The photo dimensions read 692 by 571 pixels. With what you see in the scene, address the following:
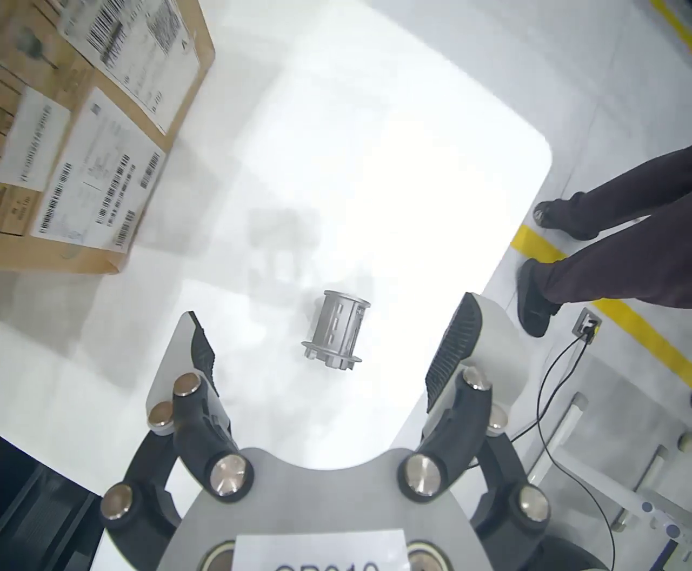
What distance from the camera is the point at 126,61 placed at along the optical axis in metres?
0.148

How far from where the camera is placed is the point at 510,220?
0.953 ft

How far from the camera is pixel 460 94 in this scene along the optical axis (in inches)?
10.89

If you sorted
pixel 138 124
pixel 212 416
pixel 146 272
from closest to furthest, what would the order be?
pixel 212 416
pixel 138 124
pixel 146 272

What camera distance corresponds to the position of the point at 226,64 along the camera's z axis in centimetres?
24.3

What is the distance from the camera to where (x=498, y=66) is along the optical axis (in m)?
0.930

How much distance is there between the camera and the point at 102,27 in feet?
0.397

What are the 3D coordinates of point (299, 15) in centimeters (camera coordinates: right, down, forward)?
(-4.0, -28.0, 25.0)

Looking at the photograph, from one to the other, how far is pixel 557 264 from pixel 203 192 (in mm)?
1054

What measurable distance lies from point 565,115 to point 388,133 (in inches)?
49.17

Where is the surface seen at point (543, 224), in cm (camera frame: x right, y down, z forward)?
(79.4, -24.1, 97.2)

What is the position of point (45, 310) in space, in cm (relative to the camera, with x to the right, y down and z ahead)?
(-27.7, 2.2, 23.5)

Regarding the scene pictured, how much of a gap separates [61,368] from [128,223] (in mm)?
158

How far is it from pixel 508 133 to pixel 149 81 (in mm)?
351

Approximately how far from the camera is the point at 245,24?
24.4 cm

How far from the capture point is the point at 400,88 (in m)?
0.267

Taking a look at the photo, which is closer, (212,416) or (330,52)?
(212,416)

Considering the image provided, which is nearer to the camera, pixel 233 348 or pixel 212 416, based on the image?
pixel 212 416

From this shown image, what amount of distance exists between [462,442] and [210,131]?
303mm

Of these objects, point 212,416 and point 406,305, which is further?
point 406,305

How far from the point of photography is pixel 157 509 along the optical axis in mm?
65

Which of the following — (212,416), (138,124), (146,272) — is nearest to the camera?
(212,416)

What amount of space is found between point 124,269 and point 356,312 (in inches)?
8.67
